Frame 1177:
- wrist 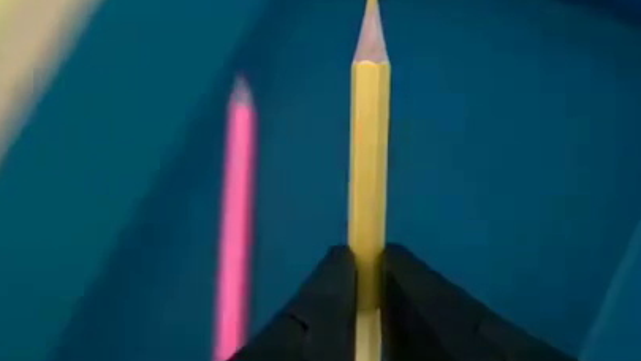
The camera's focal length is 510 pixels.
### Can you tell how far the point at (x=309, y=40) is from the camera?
203mm.

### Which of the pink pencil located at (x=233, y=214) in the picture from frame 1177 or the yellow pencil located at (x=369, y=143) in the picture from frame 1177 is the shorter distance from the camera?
The yellow pencil.

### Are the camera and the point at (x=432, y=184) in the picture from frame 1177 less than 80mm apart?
No.

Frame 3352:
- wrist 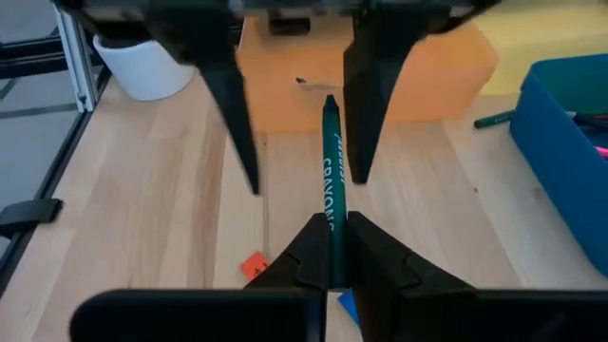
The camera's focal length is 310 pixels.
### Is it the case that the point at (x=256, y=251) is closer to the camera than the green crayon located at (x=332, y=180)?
No.

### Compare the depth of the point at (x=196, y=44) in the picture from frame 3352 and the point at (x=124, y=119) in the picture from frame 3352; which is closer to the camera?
The point at (x=196, y=44) in the picture from frame 3352.

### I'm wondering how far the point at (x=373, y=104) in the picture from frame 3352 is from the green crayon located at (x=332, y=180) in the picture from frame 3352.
42mm.

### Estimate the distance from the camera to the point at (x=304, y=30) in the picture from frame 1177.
204mm.

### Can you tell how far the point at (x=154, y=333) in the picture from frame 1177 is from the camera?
188mm.

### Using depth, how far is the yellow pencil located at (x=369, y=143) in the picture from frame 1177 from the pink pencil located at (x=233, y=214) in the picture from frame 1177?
99mm.

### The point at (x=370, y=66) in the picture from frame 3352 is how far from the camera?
127mm.

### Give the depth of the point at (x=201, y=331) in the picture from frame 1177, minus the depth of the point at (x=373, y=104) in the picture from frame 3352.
54mm.

